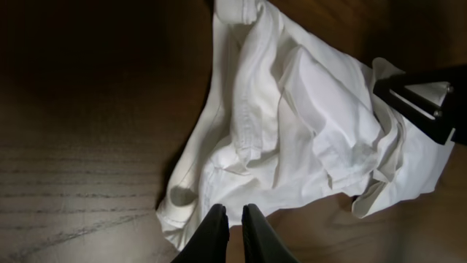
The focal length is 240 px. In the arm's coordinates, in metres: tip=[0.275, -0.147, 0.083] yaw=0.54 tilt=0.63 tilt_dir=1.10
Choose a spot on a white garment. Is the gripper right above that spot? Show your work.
White garment: at (299, 139)
Spot straight below the gripper: (167, 161)
Offset right in the picture ≈ 0.103 m
Offset up in the picture ≈ 0.014 m
Picture right, in the arm's axes = (cos(yaw), sin(yaw)) = (cos(0.54), sin(0.54)) = (0.858, 0.514)
Picture up, in the arm's axes = (-sin(yaw), cos(yaw)) = (-0.514, 0.858)
Move = offset right × picture right + offset up × picture up = 0.103 × (0.858, 0.514) + 0.014 × (-0.514, 0.858) = (0.081, 0.065) m
Goal = tip + move = (0.275, -0.147) + (0.081, 0.065) = (0.356, -0.082) m
Length of the move = √(0.081² + 0.065²) = 0.104 m
Lined up (within 0.02 m)? 0.104 ≥ 0.02, so no
